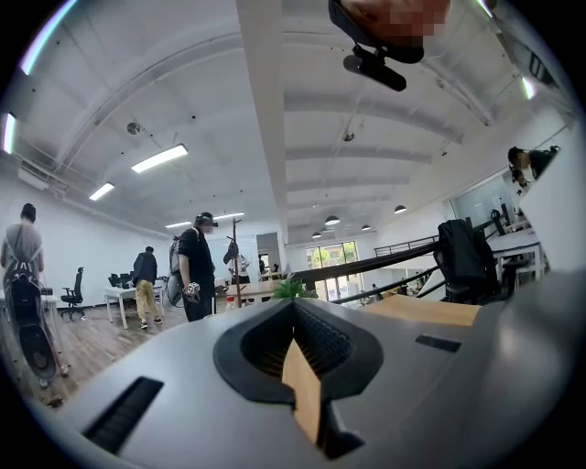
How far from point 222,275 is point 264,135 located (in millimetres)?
4937

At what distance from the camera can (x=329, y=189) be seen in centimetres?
479.8

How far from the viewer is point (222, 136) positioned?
7.374 ft

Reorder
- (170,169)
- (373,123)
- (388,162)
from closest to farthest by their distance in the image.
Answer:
(373,123)
(170,169)
(388,162)

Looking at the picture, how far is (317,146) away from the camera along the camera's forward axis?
2.995m

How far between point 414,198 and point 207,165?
7.389m

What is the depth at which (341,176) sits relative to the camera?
422.8 centimetres

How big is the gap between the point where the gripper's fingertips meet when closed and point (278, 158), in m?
1.498

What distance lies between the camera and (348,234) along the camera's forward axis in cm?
671.3

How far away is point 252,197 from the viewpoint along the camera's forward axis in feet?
15.868

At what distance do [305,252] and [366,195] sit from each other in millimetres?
3761

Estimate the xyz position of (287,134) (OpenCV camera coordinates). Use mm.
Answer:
(-98, -2084, 2558)

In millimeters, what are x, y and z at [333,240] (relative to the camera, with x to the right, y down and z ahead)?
(1945, 367, 6373)

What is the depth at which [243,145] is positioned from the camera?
2.590 metres

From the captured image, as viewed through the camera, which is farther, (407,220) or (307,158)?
(407,220)

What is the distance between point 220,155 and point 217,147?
0.773 ft

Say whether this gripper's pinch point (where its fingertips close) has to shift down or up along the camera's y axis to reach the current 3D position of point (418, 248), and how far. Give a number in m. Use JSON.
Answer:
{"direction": "down", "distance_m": 0.078}

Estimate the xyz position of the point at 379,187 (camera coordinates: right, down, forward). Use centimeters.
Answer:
(359.5, -188.2, 502.5)

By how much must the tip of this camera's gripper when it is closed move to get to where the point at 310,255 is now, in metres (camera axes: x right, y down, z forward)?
(0.814, 0.958, 6.027)

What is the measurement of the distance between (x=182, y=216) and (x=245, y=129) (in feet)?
15.427

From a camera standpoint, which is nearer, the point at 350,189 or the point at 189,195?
the point at 189,195

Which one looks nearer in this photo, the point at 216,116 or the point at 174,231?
the point at 216,116

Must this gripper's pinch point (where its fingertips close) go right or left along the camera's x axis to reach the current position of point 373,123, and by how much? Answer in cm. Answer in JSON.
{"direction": "right", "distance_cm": 173.9}

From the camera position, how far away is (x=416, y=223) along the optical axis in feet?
15.302

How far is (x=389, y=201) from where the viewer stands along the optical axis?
5.835 metres

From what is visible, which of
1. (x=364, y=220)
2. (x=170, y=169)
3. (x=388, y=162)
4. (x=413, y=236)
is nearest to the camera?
(x=170, y=169)

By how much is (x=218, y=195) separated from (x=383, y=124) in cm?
512.9
